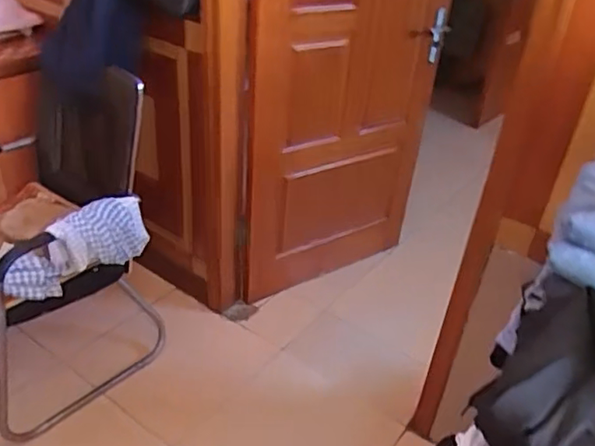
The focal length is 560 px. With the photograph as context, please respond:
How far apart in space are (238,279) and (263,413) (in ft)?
1.924

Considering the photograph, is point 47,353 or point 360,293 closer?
point 47,353

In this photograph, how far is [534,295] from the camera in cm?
70.5

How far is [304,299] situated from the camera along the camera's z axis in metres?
2.194

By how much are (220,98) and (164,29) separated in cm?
25.3

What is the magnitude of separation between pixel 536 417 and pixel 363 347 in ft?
5.288

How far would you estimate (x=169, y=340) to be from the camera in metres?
1.961

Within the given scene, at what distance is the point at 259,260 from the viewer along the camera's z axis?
2.160 metres

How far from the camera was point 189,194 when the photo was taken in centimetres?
208.3

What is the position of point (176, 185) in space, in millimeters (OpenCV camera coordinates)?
(-440, -134, 2096)

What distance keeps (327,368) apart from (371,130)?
92.8cm

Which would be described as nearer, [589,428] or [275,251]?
[589,428]

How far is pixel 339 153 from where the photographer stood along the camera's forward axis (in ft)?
7.006

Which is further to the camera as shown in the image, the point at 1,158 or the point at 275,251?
the point at 275,251

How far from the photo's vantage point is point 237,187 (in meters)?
2.026

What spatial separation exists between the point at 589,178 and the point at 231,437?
4.357 ft

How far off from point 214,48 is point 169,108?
0.292 meters

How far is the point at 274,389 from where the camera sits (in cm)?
187.0

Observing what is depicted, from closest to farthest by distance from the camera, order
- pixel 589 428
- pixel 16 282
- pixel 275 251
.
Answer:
pixel 589 428
pixel 16 282
pixel 275 251

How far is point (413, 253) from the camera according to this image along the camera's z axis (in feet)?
7.944

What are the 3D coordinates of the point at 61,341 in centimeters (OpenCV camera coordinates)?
(-81.3, 41.3, 198.7)

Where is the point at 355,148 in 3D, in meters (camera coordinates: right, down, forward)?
(0.226, -0.286, 2.180)

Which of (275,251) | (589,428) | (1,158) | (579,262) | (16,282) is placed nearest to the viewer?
(589,428)
